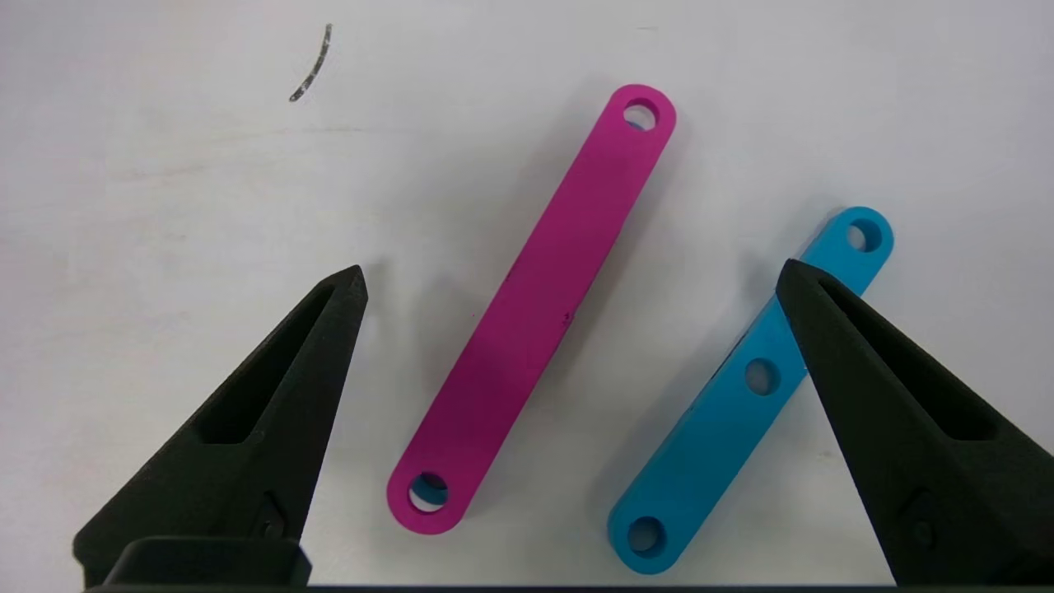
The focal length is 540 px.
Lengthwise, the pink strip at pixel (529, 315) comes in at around 5.1 inches.
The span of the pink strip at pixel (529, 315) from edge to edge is 0.8 inches.
